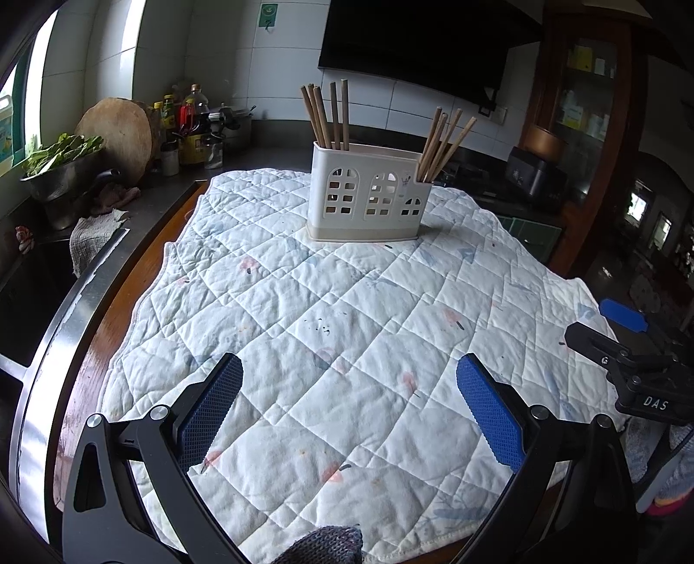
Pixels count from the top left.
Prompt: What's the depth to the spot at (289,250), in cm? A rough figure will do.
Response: Looks like 37 cm.

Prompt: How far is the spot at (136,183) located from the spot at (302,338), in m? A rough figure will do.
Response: Roughly 0.70 m in a straight line.

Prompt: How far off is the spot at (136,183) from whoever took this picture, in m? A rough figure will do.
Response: 0.54 m from the camera.

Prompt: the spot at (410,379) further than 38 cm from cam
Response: no

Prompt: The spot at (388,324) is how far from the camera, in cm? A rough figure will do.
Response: Somewhere near 29 cm.

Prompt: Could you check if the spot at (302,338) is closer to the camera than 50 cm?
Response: yes

